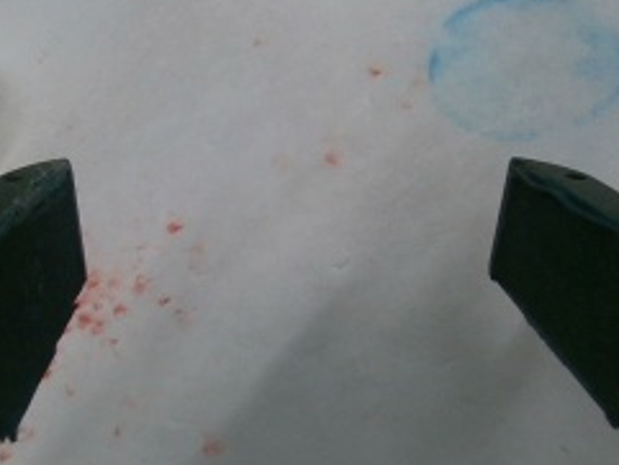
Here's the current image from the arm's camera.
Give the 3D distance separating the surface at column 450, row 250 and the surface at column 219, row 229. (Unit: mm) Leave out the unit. 58
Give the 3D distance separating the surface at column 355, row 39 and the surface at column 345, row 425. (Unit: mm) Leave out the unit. 106
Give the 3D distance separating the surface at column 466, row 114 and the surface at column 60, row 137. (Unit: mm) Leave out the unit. 128
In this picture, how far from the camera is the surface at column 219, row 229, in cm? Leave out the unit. 14.5
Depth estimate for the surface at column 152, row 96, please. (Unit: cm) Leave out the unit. 17.5
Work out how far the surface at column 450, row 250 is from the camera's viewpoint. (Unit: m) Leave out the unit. 0.125
